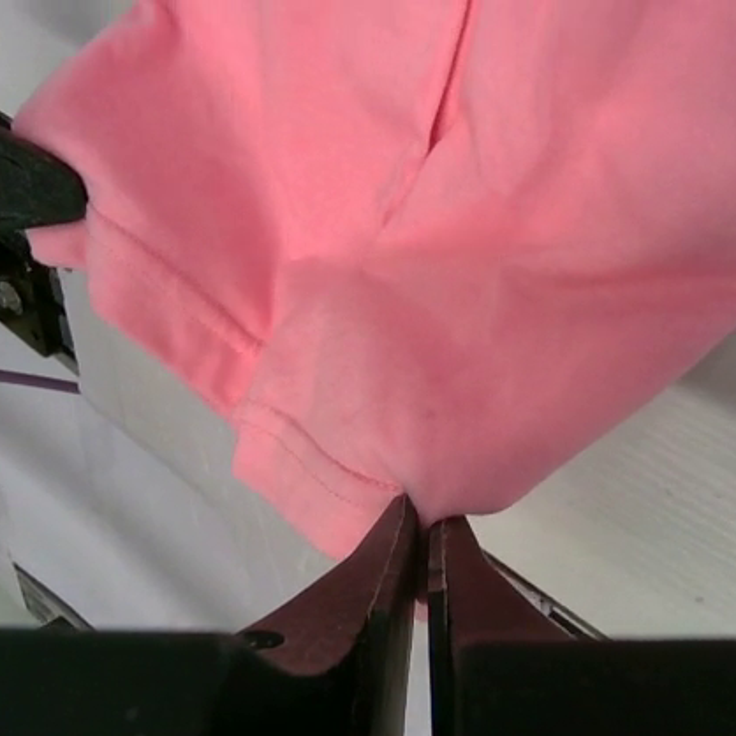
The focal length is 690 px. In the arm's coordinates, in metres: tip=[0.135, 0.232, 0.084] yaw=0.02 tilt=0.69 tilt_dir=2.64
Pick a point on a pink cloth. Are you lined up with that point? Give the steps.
Pink cloth: at (430, 236)
Where the gripper would land, going straight down: (578, 385)
Offset right in the picture ≈ -0.039 m
Offset up in the picture ≈ 0.040 m
Picture right, in the arm's axes = (cos(yaw), sin(yaw)) = (cos(0.02), sin(0.02)) = (1.000, 0.020)
Picture up, in the arm's axes = (-sin(yaw), cos(yaw)) = (-0.020, 1.000)
Move = offset right * picture right + offset up * picture up = -0.039 * (1.000, 0.020) + 0.040 * (-0.020, 1.000) = (-0.040, 0.039) m
Target = tip + move = (0.135, 0.232) + (-0.040, 0.039) = (0.095, 0.271) m
Distance to move = sqrt((-0.040)^2 + 0.039^2) = 0.056 m
Lined up (within 0.02 m)? 0.056 >= 0.02, so no
